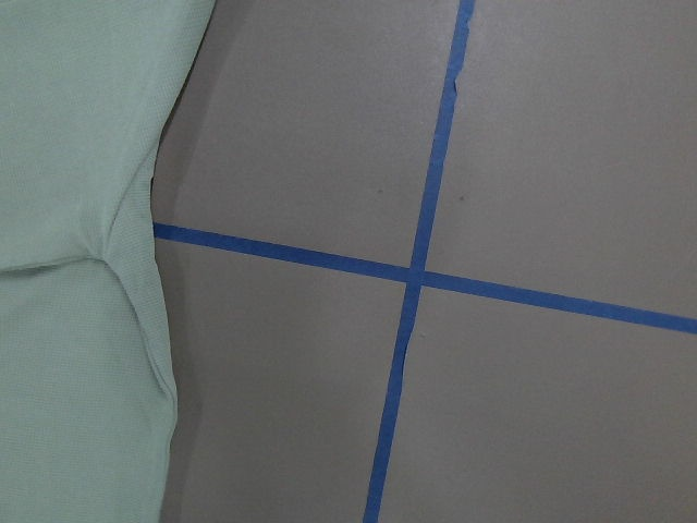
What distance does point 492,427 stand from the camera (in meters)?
0.34

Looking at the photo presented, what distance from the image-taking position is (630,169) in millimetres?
339

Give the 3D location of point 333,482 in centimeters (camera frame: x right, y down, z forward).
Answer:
(-1.1, 14.7, 33.3)

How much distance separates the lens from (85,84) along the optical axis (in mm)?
334

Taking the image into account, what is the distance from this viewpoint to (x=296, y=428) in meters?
0.33

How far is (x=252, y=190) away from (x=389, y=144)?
9.7 cm

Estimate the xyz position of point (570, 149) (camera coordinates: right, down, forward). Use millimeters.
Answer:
(148, -74, 338)

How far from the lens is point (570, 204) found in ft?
1.11

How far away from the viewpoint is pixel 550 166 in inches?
13.31

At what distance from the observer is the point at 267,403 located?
0.33 meters

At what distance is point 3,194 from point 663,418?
18.26 inches

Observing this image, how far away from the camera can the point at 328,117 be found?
33.7 centimetres

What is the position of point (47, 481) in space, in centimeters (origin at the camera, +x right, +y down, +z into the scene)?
(-19.8, 14.5, 32.8)

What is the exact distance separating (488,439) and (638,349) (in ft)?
0.39

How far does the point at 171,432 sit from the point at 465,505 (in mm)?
199

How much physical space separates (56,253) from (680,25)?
0.45 meters

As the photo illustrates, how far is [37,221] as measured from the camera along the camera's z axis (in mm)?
329

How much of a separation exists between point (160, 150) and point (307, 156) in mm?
98
